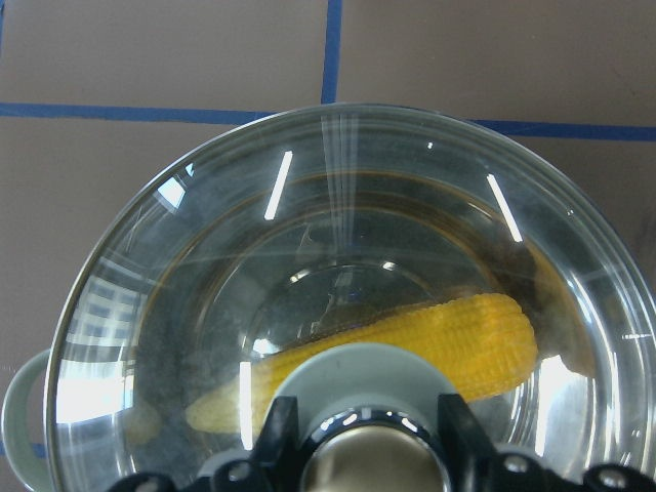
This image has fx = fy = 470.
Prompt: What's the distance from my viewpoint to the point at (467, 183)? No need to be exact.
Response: About 21cm

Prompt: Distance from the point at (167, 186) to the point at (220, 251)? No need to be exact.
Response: About 5cm

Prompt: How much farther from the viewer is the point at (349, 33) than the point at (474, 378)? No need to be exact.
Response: About 10cm

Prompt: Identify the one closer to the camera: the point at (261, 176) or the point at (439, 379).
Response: The point at (439, 379)

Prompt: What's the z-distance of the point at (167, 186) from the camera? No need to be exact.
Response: About 20cm

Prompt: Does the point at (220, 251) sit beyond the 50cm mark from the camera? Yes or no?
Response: No

